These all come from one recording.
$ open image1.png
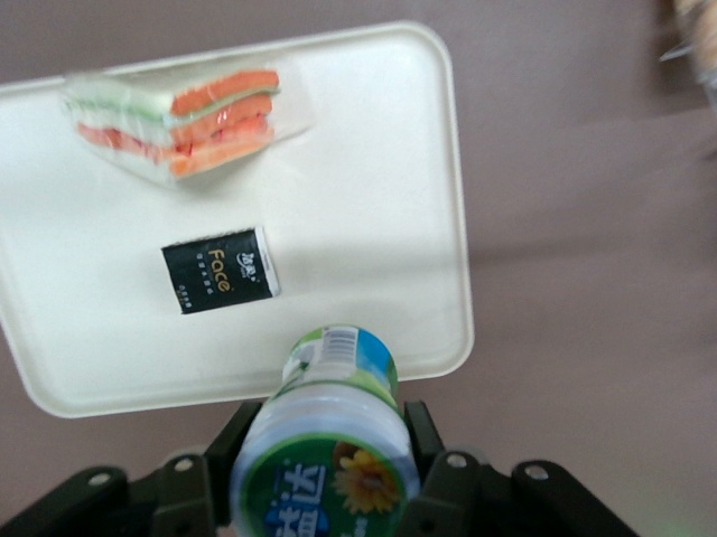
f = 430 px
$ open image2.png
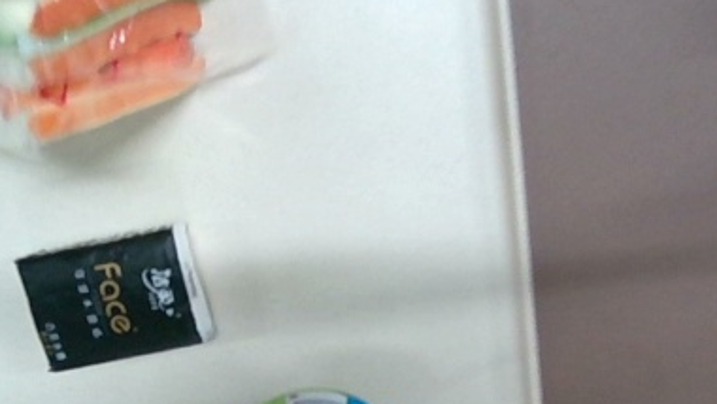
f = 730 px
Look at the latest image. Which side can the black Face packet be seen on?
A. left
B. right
A
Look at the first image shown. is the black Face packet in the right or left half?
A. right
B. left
B
